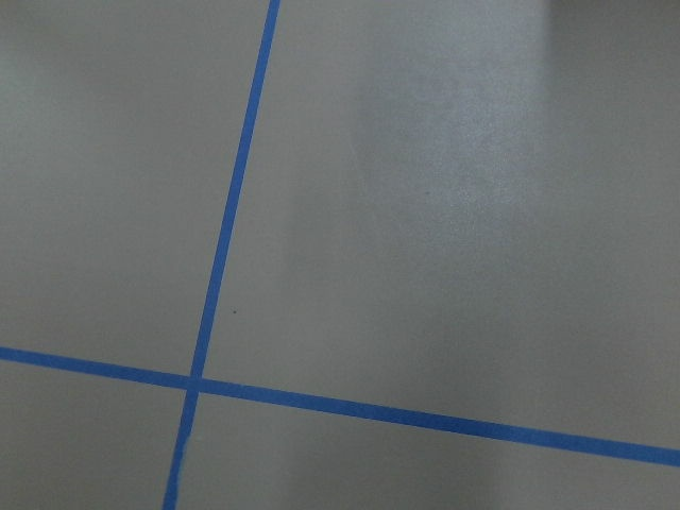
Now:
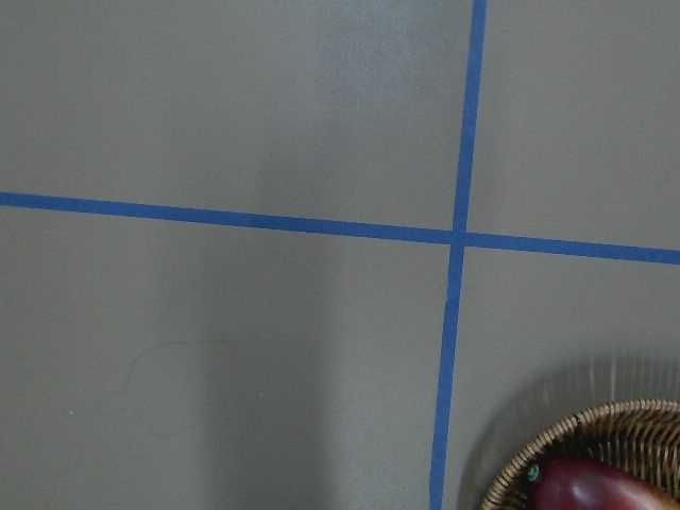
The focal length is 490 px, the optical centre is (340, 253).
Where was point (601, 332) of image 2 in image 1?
out of view
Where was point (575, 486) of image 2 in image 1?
out of view
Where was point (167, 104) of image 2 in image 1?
[447, 306]
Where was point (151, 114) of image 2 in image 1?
[430, 315]
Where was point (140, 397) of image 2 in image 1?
out of view
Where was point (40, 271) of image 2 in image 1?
[308, 480]
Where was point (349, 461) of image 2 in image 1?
out of view
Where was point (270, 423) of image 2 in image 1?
out of view
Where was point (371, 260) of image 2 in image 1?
out of view
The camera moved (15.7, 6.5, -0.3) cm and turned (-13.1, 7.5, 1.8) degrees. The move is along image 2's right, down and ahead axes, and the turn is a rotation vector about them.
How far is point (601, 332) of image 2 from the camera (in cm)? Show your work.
In image 1: out of view, so can't triangulate
Depth by eye ≈ 34.7 cm
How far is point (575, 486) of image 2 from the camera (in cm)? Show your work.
In image 1: out of view, so can't triangulate
Depth by eye ≈ 29.3 cm
